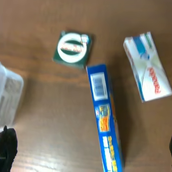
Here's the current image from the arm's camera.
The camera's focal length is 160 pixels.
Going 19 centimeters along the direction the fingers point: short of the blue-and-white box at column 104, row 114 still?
no
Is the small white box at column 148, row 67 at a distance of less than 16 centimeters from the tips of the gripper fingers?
no
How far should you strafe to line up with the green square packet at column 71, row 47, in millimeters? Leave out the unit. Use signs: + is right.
-43
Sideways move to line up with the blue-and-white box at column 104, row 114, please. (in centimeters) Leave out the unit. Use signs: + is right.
+1.4
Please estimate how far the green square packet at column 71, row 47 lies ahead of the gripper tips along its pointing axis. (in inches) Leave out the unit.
9.2
